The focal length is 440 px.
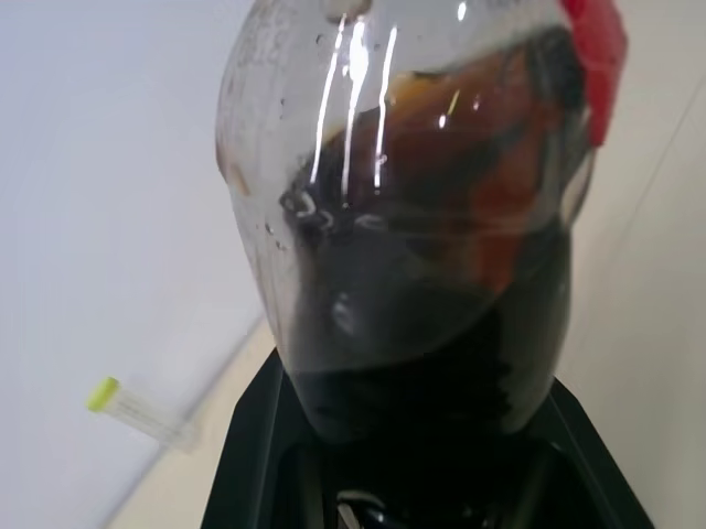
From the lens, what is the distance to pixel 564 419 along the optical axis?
0.220 feet

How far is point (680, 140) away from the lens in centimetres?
28.3

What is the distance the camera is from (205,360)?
508 mm

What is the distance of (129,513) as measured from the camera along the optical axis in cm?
45.6

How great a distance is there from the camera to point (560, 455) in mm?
65

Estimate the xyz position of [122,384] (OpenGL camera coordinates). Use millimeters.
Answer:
(-242, -124, -459)

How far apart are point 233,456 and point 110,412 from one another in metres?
0.444

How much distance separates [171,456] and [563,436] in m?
0.501

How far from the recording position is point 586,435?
0.223 ft

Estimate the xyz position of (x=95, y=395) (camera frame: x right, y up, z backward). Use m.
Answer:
(-0.256, -0.128, -0.434)

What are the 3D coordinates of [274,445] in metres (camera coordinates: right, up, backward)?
(-0.011, -0.026, -0.063)

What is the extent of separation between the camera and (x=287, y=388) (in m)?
0.064

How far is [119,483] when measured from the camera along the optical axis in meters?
0.466

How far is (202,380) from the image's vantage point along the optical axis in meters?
0.507
